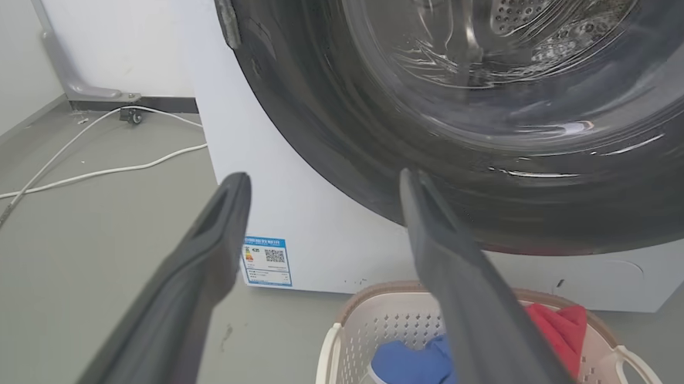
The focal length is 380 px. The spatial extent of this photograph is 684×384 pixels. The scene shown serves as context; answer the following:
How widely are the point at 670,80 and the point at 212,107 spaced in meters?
0.44

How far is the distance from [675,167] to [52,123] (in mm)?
1394

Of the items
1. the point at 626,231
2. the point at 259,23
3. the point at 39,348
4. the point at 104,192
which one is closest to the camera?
the point at 259,23

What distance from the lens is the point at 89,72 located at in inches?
41.62

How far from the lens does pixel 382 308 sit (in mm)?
472

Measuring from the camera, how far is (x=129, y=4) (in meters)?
0.92

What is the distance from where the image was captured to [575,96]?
0.37m

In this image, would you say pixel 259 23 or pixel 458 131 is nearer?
pixel 259 23

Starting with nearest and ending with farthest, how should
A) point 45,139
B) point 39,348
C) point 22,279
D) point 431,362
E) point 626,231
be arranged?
point 626,231 < point 431,362 < point 39,348 < point 22,279 < point 45,139

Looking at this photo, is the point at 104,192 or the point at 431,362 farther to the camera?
the point at 104,192

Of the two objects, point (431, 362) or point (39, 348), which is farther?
point (39, 348)

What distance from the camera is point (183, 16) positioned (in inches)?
13.09

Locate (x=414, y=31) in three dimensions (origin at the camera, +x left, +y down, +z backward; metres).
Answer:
(-0.071, -0.158, -0.358)

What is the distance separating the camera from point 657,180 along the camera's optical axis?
1.127 ft

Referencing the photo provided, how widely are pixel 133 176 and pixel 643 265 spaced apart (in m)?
0.99

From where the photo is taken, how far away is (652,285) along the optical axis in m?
0.52

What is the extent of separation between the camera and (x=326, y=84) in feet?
1.12

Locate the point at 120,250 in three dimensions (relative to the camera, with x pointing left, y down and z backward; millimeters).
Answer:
(420, 112, -724)

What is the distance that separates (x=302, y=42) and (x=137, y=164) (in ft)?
2.54

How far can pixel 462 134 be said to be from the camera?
39.1cm

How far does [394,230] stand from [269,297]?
26.0 centimetres

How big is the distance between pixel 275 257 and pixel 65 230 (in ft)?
1.69

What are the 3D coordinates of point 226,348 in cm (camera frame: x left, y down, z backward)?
(16.9, 22.8, -57.4)
